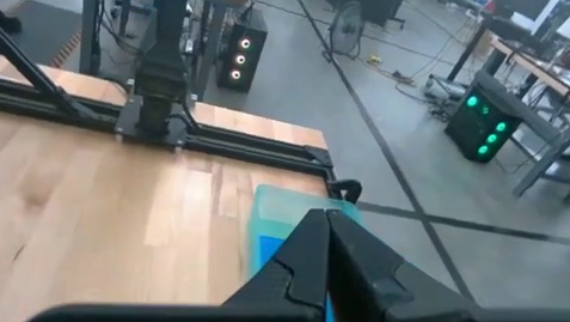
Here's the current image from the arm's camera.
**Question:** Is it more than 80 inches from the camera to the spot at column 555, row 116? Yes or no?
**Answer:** Yes

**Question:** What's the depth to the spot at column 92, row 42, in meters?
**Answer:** 1.878 meters, roughly.

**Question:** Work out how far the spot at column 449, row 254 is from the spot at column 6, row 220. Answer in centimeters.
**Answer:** About 221.0 centimeters.

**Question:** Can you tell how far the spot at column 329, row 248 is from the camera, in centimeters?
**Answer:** Roughly 8.8 centimeters from the viewpoint.

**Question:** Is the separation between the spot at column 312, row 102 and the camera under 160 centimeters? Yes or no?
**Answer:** No

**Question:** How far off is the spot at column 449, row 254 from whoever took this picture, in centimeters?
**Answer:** Approximately 221.3 centimeters.

